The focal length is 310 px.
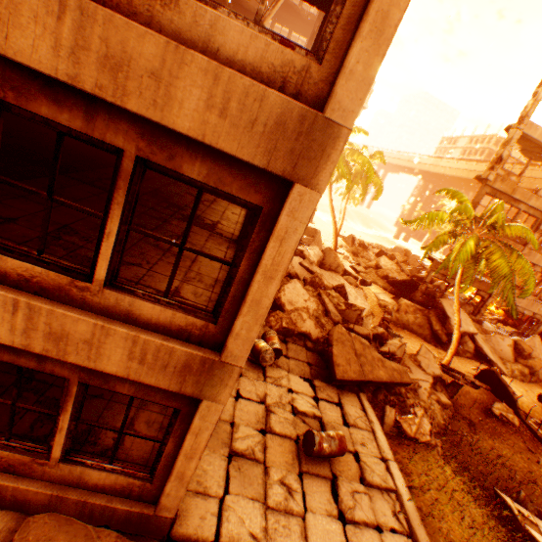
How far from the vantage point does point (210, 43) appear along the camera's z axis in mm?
2831

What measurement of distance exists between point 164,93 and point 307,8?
4119 cm

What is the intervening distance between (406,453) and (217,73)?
1046 cm

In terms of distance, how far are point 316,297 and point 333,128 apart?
11.5 metres

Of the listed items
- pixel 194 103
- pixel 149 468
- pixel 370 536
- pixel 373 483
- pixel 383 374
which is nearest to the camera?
pixel 194 103

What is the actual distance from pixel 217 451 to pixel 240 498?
3.32 ft

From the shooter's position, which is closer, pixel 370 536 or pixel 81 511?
pixel 81 511

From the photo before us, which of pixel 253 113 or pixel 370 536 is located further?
pixel 370 536

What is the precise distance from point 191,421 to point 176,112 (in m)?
3.93

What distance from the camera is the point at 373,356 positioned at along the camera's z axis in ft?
37.6

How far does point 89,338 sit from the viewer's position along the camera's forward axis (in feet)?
12.5

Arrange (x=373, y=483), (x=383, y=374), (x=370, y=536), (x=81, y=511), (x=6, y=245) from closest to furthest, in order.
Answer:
(x=6, y=245)
(x=81, y=511)
(x=370, y=536)
(x=373, y=483)
(x=383, y=374)

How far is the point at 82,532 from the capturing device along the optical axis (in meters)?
4.39

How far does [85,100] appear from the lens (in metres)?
2.99

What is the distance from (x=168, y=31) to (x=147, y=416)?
6.38 meters

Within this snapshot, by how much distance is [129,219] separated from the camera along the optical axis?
137 inches

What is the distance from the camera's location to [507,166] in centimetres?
4820

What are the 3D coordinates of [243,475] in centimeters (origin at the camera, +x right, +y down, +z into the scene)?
(-55, 416, 647)

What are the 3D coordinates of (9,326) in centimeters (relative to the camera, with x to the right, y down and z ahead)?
(-300, 63, 372)

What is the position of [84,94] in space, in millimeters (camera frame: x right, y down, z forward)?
(-1741, -1659, 2974)

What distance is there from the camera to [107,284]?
12.3ft

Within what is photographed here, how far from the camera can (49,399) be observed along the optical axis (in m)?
5.96

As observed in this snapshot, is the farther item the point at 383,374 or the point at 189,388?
the point at 383,374
